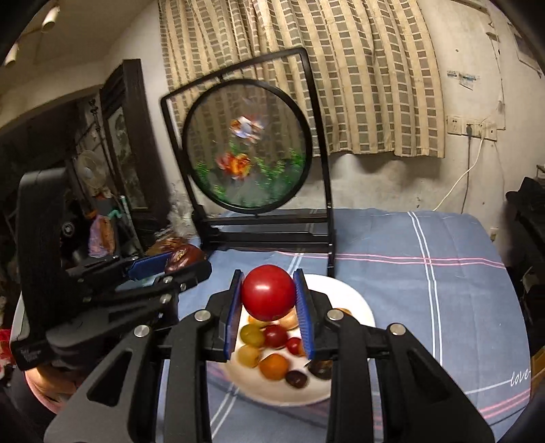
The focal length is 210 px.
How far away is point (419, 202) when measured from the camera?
0.88 meters

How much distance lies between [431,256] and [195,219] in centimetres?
58.2

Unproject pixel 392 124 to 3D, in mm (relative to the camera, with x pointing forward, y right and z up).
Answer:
(727, 534, 427)

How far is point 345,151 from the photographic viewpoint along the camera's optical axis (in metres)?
0.93

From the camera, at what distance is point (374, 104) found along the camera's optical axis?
0.70 m

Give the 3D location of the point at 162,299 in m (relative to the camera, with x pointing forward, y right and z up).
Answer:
(0.101, -0.060, -0.043)

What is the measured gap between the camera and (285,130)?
365mm

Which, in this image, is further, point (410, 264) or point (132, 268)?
point (410, 264)

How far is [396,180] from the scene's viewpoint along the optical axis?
89.2 cm

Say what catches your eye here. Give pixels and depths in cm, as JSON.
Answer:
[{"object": "glossy red tomato", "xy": [268, 292], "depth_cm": 10.3}]

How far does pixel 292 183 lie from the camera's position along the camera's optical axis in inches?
16.56

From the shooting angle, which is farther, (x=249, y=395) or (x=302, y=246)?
(x=302, y=246)

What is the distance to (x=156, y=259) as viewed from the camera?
17.5 centimetres

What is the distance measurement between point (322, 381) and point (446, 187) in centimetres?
105.7

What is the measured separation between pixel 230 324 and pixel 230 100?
1.323 ft

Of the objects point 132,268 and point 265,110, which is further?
point 265,110

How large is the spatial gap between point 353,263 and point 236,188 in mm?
309

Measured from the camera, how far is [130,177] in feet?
4.62
